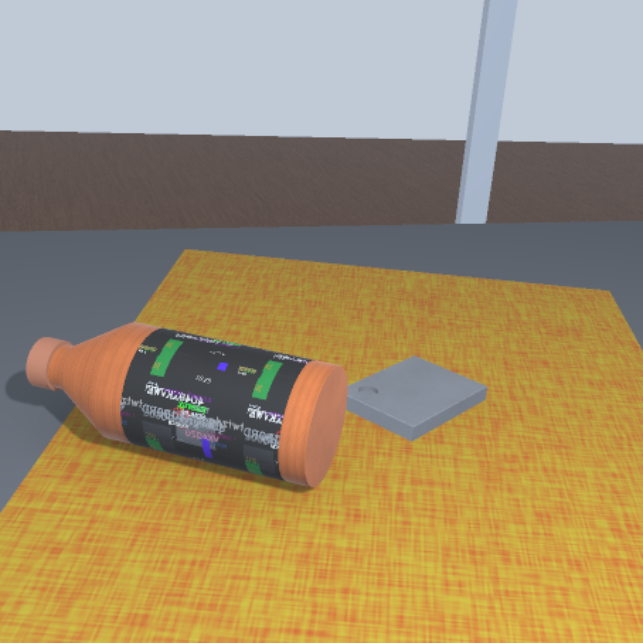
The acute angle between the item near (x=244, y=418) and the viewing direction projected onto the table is 72 deg.
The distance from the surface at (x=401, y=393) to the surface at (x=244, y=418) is 15.0 cm.
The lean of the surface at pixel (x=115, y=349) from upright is 58 deg.
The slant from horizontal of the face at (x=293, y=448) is 85 deg.
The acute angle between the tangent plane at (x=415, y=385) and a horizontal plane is 0 deg.
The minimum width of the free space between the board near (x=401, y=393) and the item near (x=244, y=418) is 4.4 cm.
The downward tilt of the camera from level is 23 deg.
